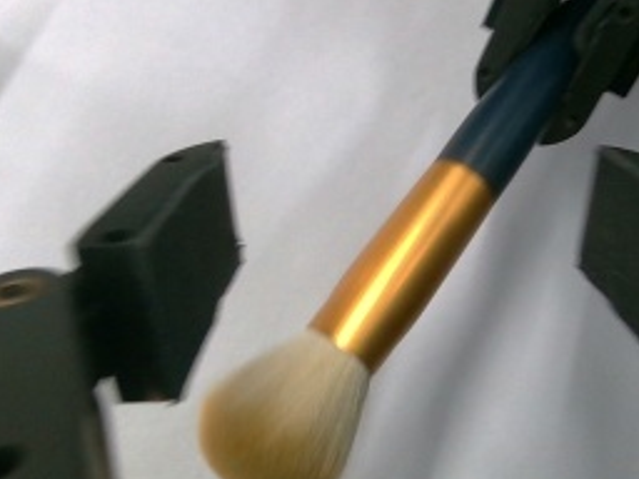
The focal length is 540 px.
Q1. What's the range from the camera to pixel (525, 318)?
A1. 171 millimeters

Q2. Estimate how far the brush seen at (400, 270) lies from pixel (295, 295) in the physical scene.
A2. 89 millimeters

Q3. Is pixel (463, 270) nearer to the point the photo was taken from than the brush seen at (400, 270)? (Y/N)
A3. N

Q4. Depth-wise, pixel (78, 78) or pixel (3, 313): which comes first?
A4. pixel (3, 313)

